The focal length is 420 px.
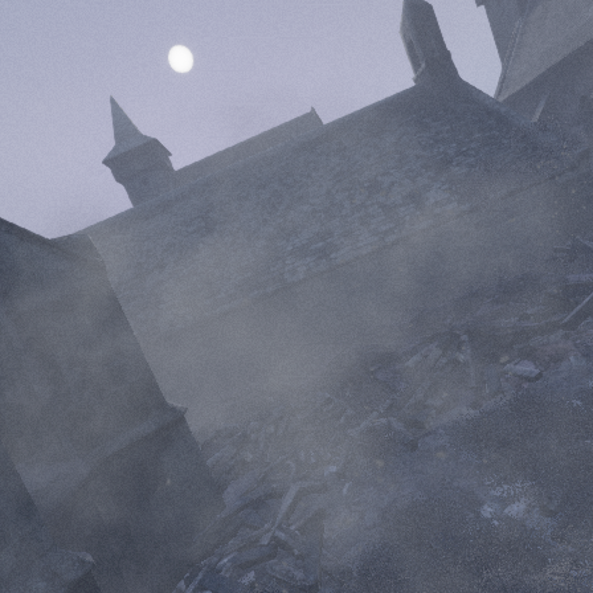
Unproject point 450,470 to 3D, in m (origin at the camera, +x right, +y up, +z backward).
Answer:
(2.32, -2.61, -6.27)

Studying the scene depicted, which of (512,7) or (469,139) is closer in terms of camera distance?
(469,139)

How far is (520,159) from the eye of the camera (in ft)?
53.9

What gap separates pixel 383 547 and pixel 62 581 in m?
3.39

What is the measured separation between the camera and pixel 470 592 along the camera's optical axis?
3.99 metres

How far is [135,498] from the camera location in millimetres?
6157

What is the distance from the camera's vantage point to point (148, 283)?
17890mm

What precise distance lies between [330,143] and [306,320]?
31.1ft

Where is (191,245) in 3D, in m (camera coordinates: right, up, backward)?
(-4.61, 2.23, -18.70)

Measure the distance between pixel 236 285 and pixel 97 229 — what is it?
32.3 ft

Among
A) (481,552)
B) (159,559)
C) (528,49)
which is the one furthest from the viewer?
(528,49)

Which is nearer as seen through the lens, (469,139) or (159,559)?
(159,559)

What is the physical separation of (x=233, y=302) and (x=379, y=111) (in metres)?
12.4

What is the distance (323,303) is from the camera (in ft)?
52.4

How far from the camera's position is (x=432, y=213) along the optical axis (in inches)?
628

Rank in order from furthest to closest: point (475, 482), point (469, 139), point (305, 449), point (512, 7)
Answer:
point (512, 7), point (469, 139), point (305, 449), point (475, 482)

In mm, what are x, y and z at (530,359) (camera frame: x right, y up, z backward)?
(4703, -1269, -8465)

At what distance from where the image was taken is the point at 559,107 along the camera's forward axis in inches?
838

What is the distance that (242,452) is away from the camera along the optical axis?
8959mm

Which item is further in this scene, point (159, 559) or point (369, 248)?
point (369, 248)

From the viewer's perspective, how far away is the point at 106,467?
19.8 feet

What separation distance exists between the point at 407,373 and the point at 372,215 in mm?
8564

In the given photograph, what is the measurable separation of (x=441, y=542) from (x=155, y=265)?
53.6 ft
